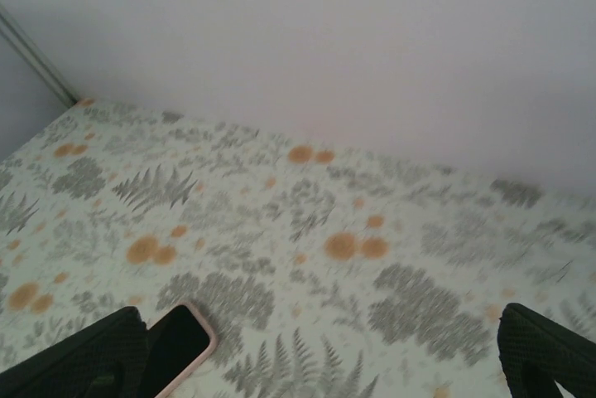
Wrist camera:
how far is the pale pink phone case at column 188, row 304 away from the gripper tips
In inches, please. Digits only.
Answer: 14.3
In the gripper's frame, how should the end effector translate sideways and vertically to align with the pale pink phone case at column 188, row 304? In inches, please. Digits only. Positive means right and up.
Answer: (-6.3, -8.4)
